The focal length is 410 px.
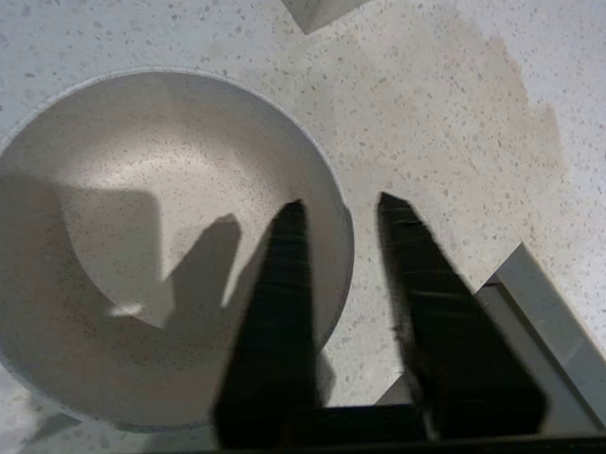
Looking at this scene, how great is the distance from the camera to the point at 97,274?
16.9 centimetres

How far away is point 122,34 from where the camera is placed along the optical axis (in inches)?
8.15

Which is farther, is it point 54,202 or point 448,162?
point 448,162

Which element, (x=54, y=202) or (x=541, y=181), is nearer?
(x=54, y=202)

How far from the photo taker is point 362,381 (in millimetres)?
207

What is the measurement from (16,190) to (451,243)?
21.2 centimetres

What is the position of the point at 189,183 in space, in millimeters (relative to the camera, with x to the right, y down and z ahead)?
(-50, -19, 181)

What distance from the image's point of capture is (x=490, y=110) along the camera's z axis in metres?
0.273

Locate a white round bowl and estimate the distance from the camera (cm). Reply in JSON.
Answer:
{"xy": [118, 252], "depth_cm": 17.1}

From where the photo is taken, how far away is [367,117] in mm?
244

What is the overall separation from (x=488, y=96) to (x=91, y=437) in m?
0.294

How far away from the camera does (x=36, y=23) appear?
199mm

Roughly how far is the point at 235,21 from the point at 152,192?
0.112 m

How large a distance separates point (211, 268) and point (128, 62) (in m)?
0.111

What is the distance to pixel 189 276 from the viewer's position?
6.98 inches

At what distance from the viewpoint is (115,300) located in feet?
0.557

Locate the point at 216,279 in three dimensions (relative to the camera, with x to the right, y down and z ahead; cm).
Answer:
(-3.7, 2.3, 18.0)
